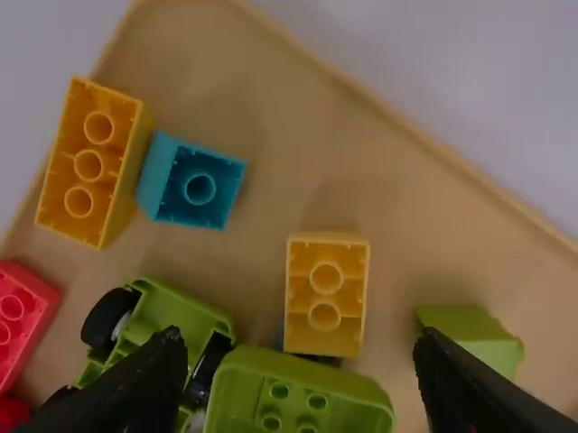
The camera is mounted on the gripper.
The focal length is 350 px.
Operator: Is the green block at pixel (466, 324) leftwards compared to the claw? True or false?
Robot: False.
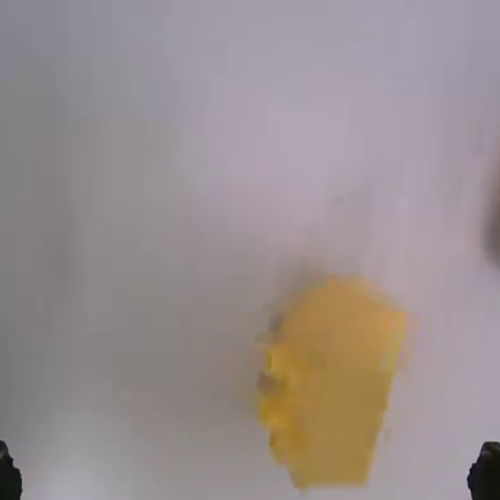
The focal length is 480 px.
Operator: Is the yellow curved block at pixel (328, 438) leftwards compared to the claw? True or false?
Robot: False.
